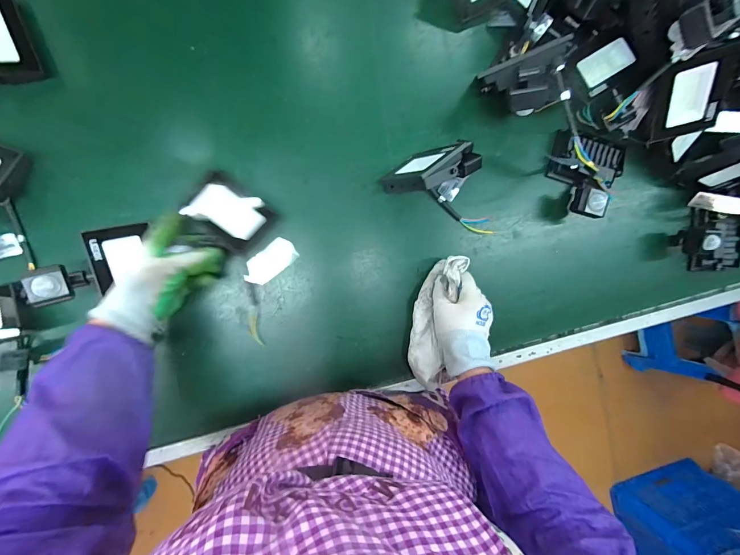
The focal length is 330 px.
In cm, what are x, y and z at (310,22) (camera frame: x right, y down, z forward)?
(-8.4, -36.0, 46.4)

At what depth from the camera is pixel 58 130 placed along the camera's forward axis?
424 millimetres

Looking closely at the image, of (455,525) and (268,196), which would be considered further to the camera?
(268,196)

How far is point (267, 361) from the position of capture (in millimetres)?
487

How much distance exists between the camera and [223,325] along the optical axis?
18.39 inches

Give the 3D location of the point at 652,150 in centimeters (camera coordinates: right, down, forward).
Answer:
(45.4, -20.4, 53.1)

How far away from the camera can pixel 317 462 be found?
303 millimetres

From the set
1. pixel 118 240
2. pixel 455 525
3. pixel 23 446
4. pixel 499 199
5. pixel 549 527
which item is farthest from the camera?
pixel 499 199

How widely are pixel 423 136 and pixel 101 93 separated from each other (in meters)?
0.445

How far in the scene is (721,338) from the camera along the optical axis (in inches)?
46.36

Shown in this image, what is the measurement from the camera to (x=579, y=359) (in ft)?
4.982

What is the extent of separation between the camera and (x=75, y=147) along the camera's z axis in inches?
17.11

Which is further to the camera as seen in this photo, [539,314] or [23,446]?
[539,314]

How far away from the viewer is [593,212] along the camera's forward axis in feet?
1.545

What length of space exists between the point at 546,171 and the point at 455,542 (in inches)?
19.88

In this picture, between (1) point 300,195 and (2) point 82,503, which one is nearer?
(2) point 82,503

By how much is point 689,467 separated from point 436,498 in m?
1.912

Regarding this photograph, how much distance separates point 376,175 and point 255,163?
0.169 metres

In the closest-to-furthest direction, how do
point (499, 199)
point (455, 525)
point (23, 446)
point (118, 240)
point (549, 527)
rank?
point (455, 525) → point (23, 446) → point (549, 527) → point (118, 240) → point (499, 199)

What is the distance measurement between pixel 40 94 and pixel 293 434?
20.53 inches

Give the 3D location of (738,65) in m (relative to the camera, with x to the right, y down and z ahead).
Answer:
(0.461, -0.265, 0.412)

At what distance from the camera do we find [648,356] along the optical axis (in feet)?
4.358

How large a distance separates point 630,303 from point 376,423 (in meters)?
0.491
